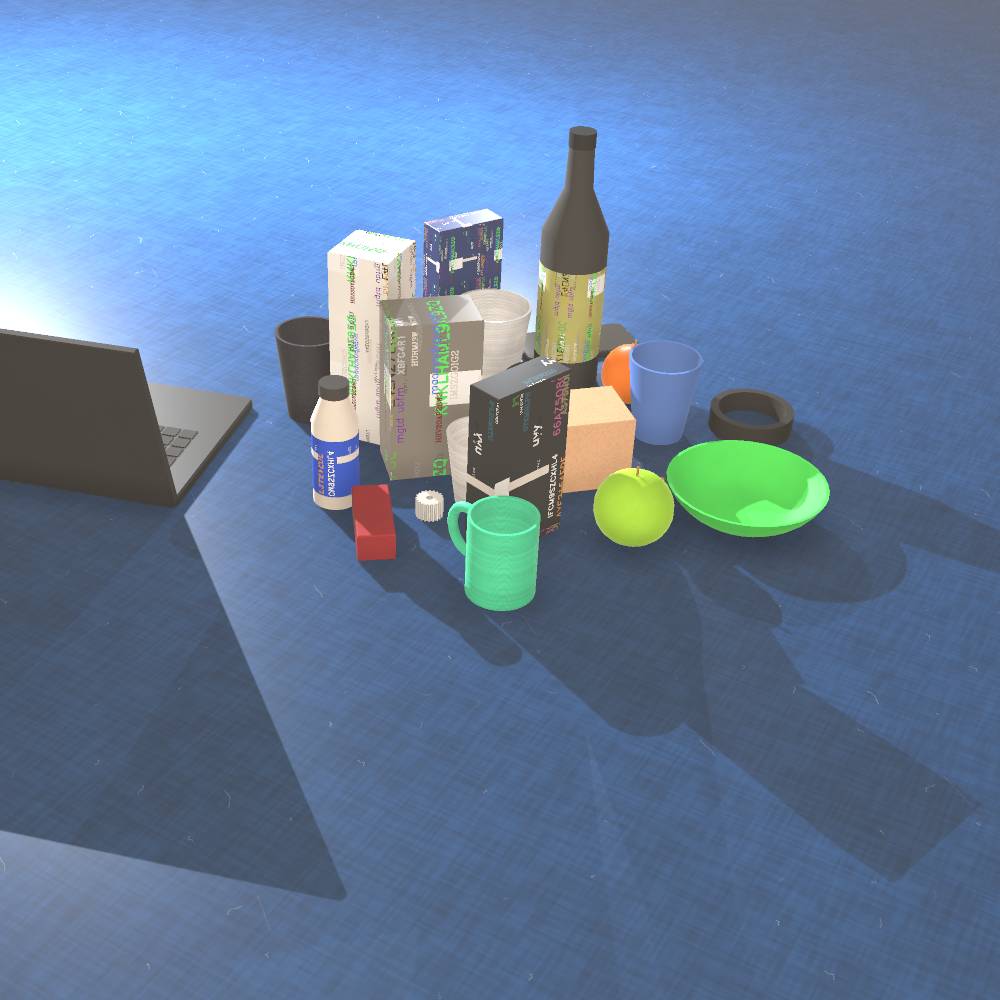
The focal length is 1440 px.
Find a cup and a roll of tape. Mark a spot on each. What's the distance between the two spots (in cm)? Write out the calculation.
Cup: pixel (662, 391), depth ≈ 154.2 cm
Roll of tape: pixel (755, 404), depth ≈ 165.7 cm
Difference across the image ≈ 12.0 cm
Depth difference = 165.7 − 154.2 = 11.5 cm
Distance = √(difference across the image² + depth difference²) = √(12.0² + 11.5²) = 16.6 cm
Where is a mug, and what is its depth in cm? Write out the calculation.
Position in the image: (495, 555)
Edges: (494, 496), (494, 609)
Size in the image = 609 − 496 = 113 px
Actual size ≈ 10.5 cm
Depth = focal length × actual size / size in the image = 1440 × 10.5 / 113 = 133.8 cm
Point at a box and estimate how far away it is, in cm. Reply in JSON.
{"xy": [520, 437], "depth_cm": 133.4}
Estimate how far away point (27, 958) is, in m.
0.98
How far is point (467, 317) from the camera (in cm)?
143.2
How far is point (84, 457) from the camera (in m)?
1.41
